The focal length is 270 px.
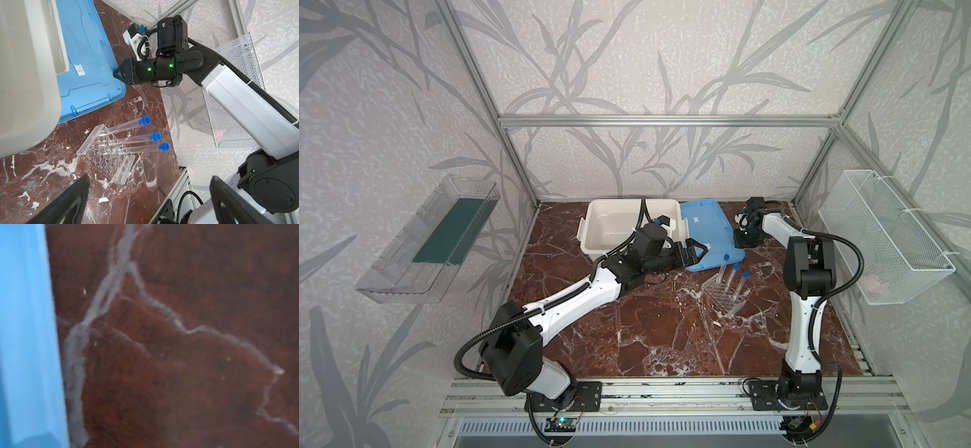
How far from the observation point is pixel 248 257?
0.10 m

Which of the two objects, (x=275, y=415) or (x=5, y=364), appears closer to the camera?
(x=5, y=364)

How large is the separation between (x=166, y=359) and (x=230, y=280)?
29 millimetres

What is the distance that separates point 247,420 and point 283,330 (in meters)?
0.03

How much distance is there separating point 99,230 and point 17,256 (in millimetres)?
27

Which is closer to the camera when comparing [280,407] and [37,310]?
[37,310]

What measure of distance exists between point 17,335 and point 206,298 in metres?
0.06

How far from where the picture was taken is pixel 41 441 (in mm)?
84

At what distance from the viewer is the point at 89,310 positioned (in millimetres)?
86

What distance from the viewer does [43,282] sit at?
0.08 metres

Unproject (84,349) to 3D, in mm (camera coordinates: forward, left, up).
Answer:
(86, 21, -4)

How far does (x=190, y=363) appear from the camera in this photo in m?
0.09

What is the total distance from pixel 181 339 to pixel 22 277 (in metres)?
0.05

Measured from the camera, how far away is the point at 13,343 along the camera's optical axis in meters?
0.08

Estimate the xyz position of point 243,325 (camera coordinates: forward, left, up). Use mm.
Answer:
(97, -27, 3)

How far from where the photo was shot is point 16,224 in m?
0.08

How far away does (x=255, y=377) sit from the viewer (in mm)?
99

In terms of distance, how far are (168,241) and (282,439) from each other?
0.07m

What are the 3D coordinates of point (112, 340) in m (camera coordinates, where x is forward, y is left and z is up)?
(0.088, 0.013, -0.001)

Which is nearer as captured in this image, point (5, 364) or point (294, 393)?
point (5, 364)

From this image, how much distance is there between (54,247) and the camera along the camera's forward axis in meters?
0.08
